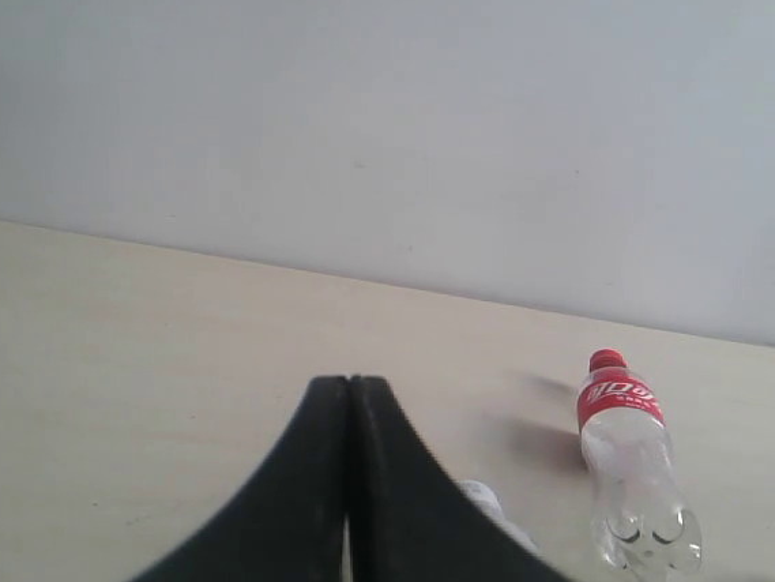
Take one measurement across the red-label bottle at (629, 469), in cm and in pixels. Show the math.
True size ≈ 5.1 cm
Endpoints: (592, 482), (674, 455)
Size in the image = √((674 − 592)² + (482 − 455)²) = 86 px
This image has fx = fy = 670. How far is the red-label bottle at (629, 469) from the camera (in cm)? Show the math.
Depth = focal length × true size / size in the image = 670 × 5.1 / 86 = 39.7 cm
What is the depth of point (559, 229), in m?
0.745
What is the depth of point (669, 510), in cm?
37.3
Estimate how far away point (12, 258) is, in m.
0.595
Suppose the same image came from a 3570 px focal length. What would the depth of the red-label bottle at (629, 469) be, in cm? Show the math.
Depth = focal length × true size / size in the image = 3570 × 5.1 / 86 = 211.7 cm
